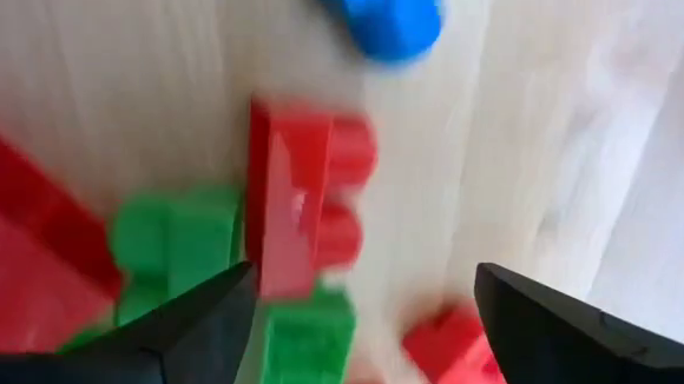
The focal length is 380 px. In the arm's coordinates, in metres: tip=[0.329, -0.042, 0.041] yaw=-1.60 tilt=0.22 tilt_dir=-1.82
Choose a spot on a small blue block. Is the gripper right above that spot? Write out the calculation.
Small blue block: pixel (393, 25)
Spot straight below the gripper: (349, 241)
Gap right in the picture ~ 0.011 m
Gap up in the picture ~ 0.066 m
Picture right, in the arm's axes = (cos(yaw), sin(yaw)) = (cos(-1.60), sin(-1.60)) = (-0.029, -1.000)
Picture up, in the arm's axes = (-sin(yaw), cos(yaw)) = (1.000, -0.029)
Move = gap right * picture right + gap up * picture up = 0.011 * (-0.029, -1.000) + 0.066 * (1.000, -0.029) = (0.066, -0.013) m
Goal = tip + move = (0.329, -0.042) + (0.066, -0.013) = (0.395, -0.055) m
Distance to move = sqrt(0.066**2 + (-0.013)**2) = 0.067 m
Lined up (within 0.02 m)? 0.067 >= 0.02, so no
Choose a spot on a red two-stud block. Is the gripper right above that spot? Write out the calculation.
Red two-stud block: pixel (291, 214)
Spot straight below the gripper: (349, 241)
Gap right in the picture ~ -0.019 m
Gap up in the picture ~ 0.013 m
Picture right, in the arm's axes = (cos(yaw), sin(yaw)) = (cos(-1.60), sin(-1.60)) = (-0.029, -1.000)
Picture up, in the arm's axes = (-sin(yaw), cos(yaw)) = (1.000, -0.029)
Move = gap right * picture right + gap up * picture up = -0.019 * (-0.029, -1.000) + 0.013 * (1.000, -0.029) = (0.014, 0.019) m
Goal = tip + move = (0.329, -0.042) + (0.014, 0.019) = (0.343, -0.023) m
Distance to move = sqrt(0.014**2 + 0.019**2) = 0.024 m
Lined up (within 0.02 m)? 0.024 >= 0.02, so no
